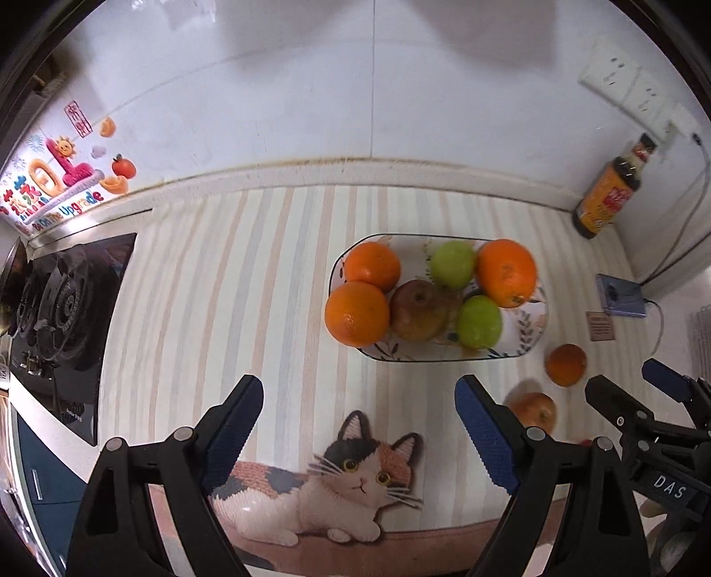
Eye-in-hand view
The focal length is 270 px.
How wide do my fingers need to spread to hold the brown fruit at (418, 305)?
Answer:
Approx. 0.059 m
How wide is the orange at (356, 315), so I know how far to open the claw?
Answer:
Approx. 0.061 m
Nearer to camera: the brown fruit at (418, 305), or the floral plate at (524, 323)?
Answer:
The brown fruit
